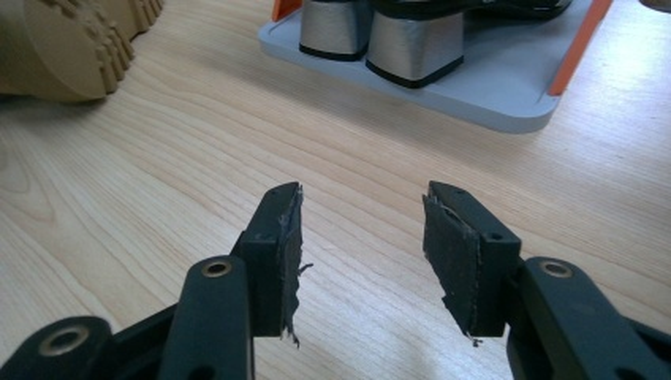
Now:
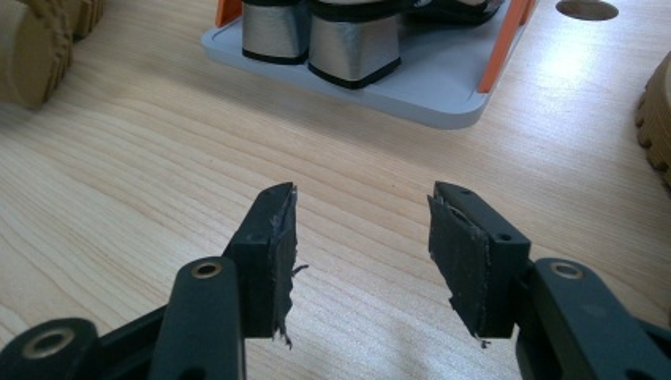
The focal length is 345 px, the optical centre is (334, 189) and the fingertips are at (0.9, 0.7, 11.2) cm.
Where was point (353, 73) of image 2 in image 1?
[415, 72]
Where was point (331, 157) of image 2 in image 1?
[389, 158]
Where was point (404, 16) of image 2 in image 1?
[465, 11]
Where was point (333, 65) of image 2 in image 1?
[393, 64]
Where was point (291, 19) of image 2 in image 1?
[352, 15]
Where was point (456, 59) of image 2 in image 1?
[524, 58]
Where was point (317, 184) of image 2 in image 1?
[375, 186]
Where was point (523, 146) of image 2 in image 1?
[598, 155]
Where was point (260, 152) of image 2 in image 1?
[317, 150]
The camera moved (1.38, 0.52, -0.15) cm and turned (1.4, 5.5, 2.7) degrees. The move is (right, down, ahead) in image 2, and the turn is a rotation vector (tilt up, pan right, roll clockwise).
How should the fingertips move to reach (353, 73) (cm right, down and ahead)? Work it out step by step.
In image 1: (415, 72)
Lens distortion: small
With the camera's turn undone = (415, 72) rotated by (-1.4, -5.5, -2.7) degrees = (375, 80)
Disparity in x = 375 - 353 = 22 px
Pixels from centre = 375 - 334 = 41 px
Depth = (focal length * move right - pixels from centre * move ahead) / disparity = (345 * 1.38 - 41 * (-0.15)) / 22 = (476.1 - (-6.15)) / 22 = 482.25 / 22 = 21.9 cm
Right of the camera = (x - centre x) * depth / focal length = (353 - 334) * 21.9 / 345 = 1.2 cm
Down from the camera = (y - centre y) * depth / focal length = (73 - 189) * 21.9 / 345 = -7.4 cm
Offset = (right, down, depth) - fingertips = (1.2, -7.4, 21.9) - (0.9, 0.7, 11.2) = (0.3, -8.1, 10.7) cm
Between the fingers? no
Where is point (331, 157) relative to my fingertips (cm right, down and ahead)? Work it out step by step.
In image 1: (389, 158)
Lens distortion: small
With the camera's turn undone = (389, 158) rotated by (-1.4, -5.5, -2.7) degrees = (354, 165)
Disparity in x = 354 - 331 = 23 px
Pixels from centre = 354 - 334 = 20 px
Depth = (focal length * move right - pixels from centre * move ahead) / disparity = (345 * 1.38 - 20 * (-0.15)) / 23 = (476.1 - (-3)) / 23 = 479.1 / 23 = 20.8 cm
Right of the camera = (x - centre x) * depth / focal length = (331 - 334) * 20.8 / 345 = -0.2 cm
Down from the camera = (y - centre y) * depth / focal length = (157 - 189) * 20.8 / 345 = -1.9 cm
Offset = (right, down, depth) - fingertips = (-0.2, -1.9, 20.8) - (0.9, 0.7, 11.2) = (-1.1, -2.6, 9.6) cm
Between the fingers? no
